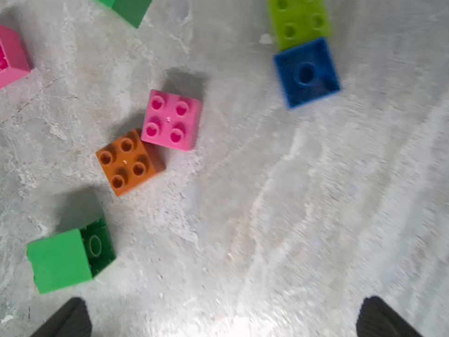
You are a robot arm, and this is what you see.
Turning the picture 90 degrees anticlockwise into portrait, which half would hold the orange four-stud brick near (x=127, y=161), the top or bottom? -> bottom
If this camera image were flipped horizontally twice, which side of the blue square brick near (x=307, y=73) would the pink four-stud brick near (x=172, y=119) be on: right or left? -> left
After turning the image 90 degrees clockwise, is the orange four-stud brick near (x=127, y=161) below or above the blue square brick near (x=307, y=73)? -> above
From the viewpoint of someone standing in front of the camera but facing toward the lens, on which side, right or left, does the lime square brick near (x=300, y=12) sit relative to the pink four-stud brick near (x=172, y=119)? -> left
